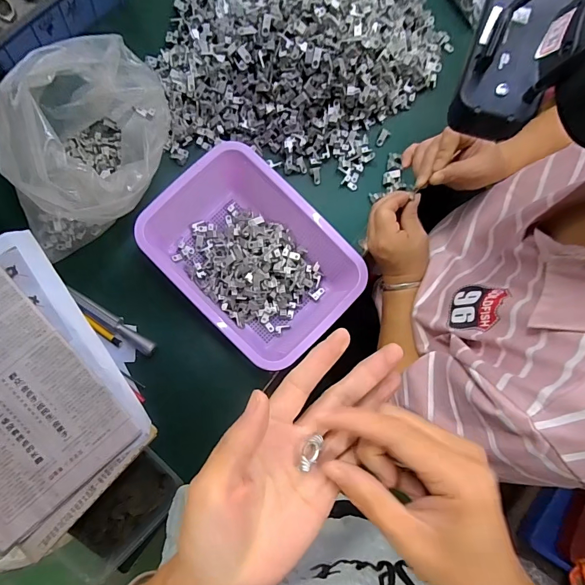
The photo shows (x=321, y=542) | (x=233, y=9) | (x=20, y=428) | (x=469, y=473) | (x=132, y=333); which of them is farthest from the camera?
(x=233, y=9)

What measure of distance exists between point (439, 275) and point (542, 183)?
0.13 m

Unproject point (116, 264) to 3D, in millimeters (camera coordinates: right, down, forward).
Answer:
(-255, -36, 549)

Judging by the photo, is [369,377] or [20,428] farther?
[20,428]

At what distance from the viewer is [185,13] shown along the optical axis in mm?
656

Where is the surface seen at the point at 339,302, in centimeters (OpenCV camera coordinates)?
(5.6, 2.0, 51.4)

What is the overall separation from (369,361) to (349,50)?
51.9cm

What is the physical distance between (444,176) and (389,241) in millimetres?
96

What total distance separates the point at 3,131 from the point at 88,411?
0.30 meters

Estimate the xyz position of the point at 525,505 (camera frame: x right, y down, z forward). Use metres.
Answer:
(0.625, 0.588, 1.055)

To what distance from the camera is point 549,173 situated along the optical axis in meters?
0.48

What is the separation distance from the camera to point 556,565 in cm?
100.2

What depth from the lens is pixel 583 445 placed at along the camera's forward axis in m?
0.30

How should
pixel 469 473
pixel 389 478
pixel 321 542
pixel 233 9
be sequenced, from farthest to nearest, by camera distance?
pixel 233 9 > pixel 321 542 > pixel 389 478 > pixel 469 473

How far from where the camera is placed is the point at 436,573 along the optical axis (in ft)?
0.58

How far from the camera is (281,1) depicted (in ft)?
1.93

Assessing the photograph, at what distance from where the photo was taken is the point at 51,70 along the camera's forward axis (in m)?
0.42

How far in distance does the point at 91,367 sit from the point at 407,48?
63.7 centimetres

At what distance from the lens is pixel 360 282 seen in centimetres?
52.3

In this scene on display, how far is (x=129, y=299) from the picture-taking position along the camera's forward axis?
0.54 m

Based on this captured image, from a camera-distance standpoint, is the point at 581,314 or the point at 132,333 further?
the point at 132,333

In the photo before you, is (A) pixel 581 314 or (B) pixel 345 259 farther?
(B) pixel 345 259

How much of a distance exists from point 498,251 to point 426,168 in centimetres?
12.8
